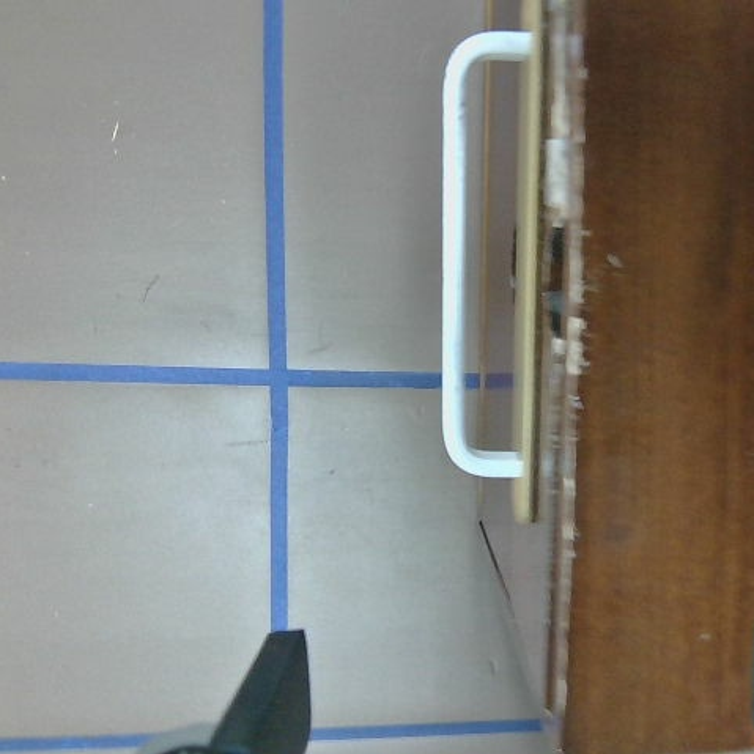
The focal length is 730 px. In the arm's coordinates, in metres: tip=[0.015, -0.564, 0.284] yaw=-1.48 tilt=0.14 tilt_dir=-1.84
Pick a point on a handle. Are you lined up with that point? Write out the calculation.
Handle: at (490, 46)
Where the gripper would land: (430, 400)
Gap right in the image: about 0.014 m
Gap up in the image: about 0.157 m
Image right, in the arm's axes = (cos(yaw), sin(yaw)) = (cos(-1.48), sin(-1.48)) = (0.091, -0.996)
Image up, in the arm's axes = (-sin(yaw), cos(yaw)) = (0.996, 0.091)
Move = gap right * image right + gap up * image up = 0.014 * (0.091, -0.996) + 0.157 * (0.996, 0.091) = (0.158, 0.000) m
New position = tip + move = (0.015, -0.564) + (0.158, 0.000) = (0.173, -0.564) m
Distance to move = sqrt(0.158^2 + 0.000^2) = 0.158 m
Lined up (within 0.02 m)? 0.158 >= 0.02, so no
